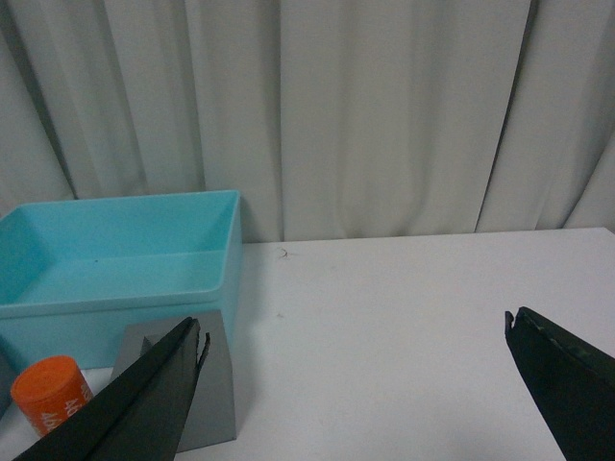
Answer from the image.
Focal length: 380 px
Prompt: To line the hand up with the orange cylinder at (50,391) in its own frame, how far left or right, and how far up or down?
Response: left: 20.8 cm, down: 18.2 cm

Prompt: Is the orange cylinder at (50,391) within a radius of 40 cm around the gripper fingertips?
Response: yes

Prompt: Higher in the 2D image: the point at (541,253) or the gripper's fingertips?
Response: the point at (541,253)

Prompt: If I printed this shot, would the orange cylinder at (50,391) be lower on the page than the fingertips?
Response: yes

